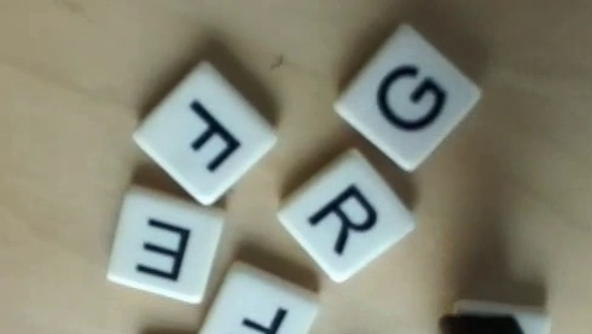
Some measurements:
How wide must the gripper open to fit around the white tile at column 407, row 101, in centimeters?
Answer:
1.8 cm
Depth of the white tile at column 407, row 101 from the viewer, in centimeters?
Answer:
15.2 cm
